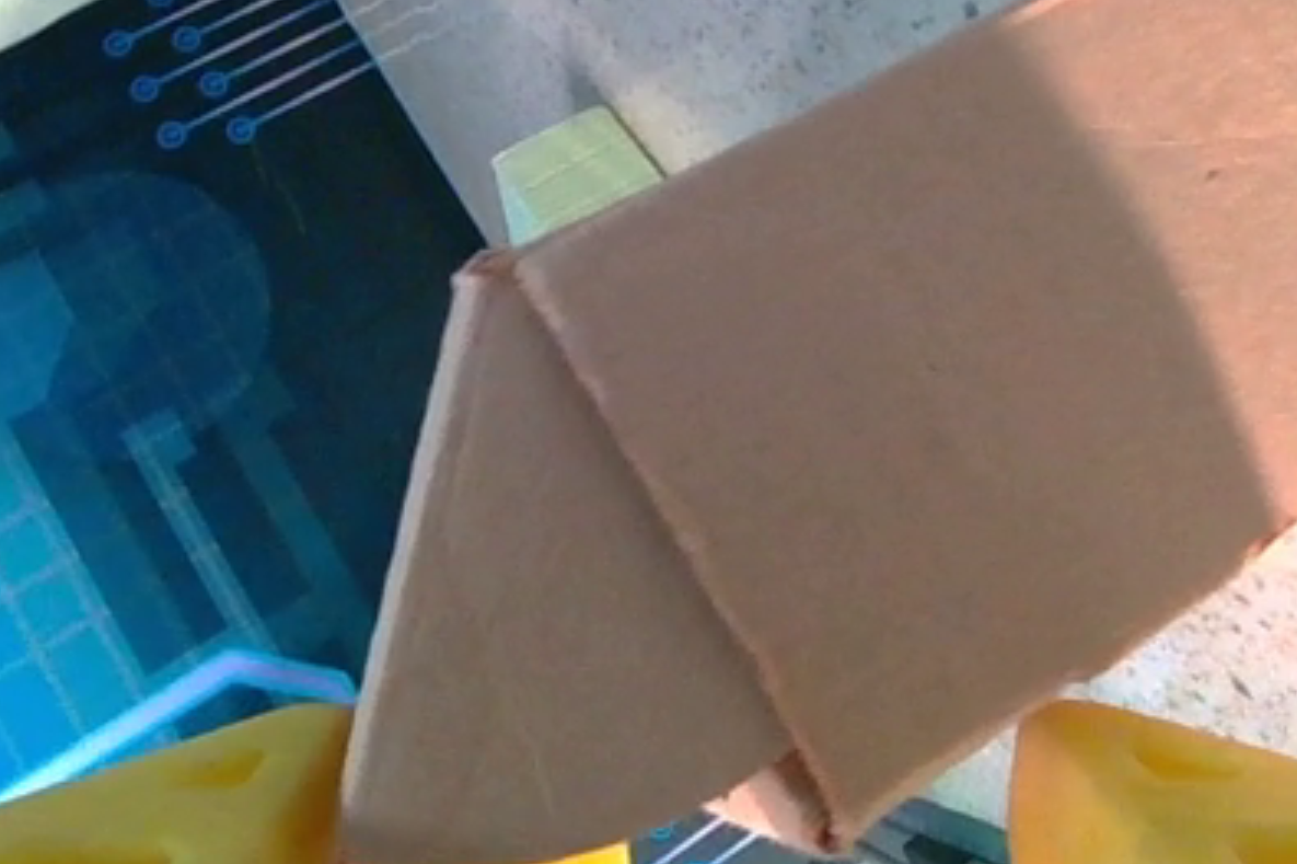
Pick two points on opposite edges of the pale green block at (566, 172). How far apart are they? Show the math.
Actual size ≈ 4.3 cm
Edges: (504, 204), (630, 141)
Size in the image = √((630 - 504)² + (204 - 141)²) = 141 px
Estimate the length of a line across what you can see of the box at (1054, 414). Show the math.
Actual size ≈ 4.2 cm
Edges: (887, 75), (1159, 626)
Size in the image = √((1159 - 887)² + (626 - 75)²) = 614 px
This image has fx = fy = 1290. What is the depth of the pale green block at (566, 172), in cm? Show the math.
Depth = focal length · actual size / size in the image = 1290 · 4.3 / 141 = 39.3 cm
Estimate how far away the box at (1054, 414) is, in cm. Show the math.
Depth = focal length · actual size / size in the image = 1290 · 4.2 / 614 = 8.8 cm
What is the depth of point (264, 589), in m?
0.760
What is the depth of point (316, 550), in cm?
77.0
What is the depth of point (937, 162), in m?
0.089
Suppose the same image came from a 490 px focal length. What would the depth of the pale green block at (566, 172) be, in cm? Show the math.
Depth = focal length · actual size / size in the image = 490 · 4.3 / 141 = 14.9 cm
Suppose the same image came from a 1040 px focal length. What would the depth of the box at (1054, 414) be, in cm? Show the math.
Depth = focal length · actual size / size in the image = 1040 · 4.2 / 614 = 7.1 cm
